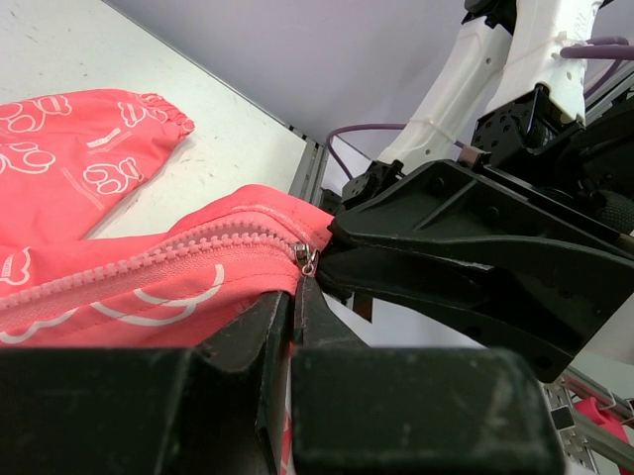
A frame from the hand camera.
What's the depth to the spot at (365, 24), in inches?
25.2 in
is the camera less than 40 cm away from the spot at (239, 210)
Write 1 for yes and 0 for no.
1
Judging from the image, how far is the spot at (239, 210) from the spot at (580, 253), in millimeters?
135 mm
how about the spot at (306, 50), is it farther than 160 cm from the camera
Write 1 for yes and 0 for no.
0
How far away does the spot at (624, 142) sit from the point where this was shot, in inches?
8.2 in
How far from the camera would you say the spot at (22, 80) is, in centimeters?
42.0 cm
